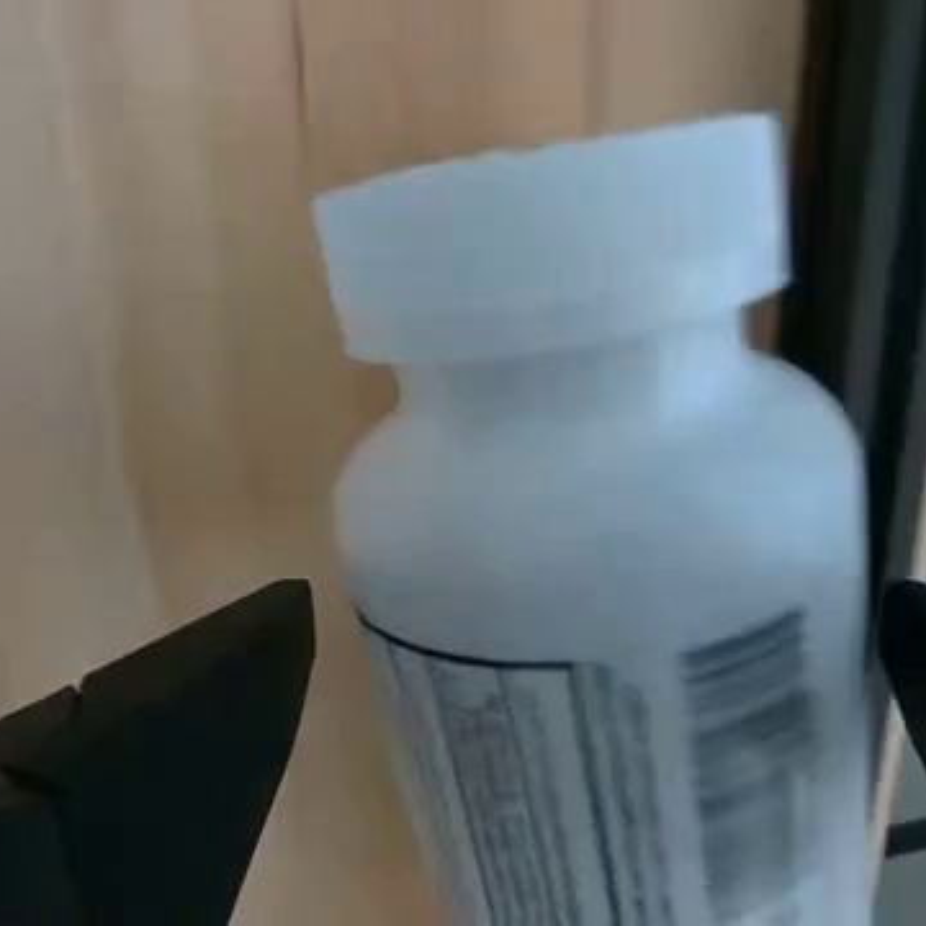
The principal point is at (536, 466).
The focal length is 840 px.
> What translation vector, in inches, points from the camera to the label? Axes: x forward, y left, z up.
(3.7, -0.3, -1.4)
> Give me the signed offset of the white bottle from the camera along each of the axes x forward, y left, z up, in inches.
(3.4, -0.3, -0.1)
